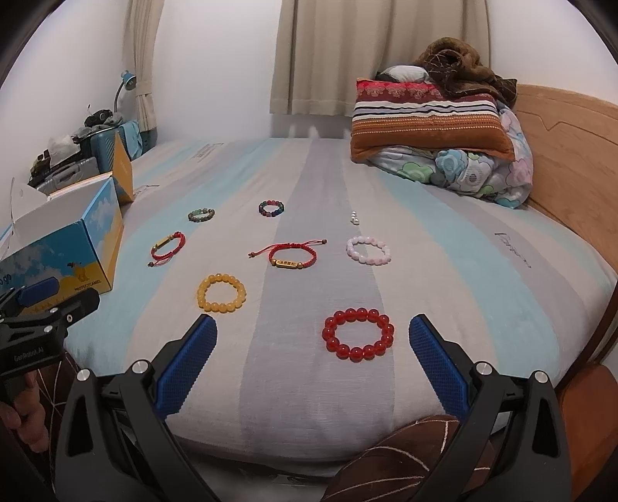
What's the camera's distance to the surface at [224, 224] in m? 0.427
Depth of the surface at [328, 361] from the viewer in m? 0.219
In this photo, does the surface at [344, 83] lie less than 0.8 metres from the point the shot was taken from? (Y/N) N
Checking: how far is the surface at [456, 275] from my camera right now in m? 0.329
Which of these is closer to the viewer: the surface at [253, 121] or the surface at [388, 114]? surface at [388, 114]
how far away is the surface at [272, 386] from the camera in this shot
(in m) 0.193
